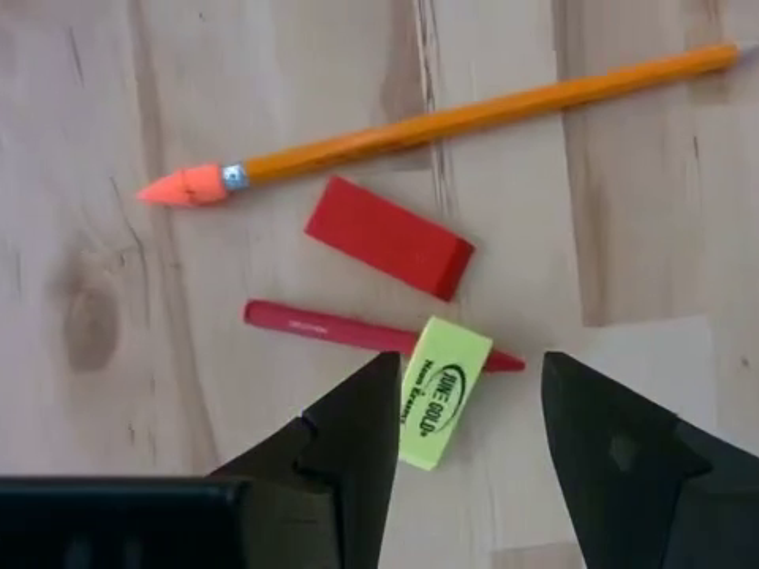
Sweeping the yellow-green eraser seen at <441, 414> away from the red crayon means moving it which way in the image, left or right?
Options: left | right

right

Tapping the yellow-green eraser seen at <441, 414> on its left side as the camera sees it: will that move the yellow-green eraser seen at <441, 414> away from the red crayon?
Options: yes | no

yes

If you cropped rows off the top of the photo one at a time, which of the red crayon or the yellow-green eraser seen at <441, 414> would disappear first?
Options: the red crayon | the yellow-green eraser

the red crayon

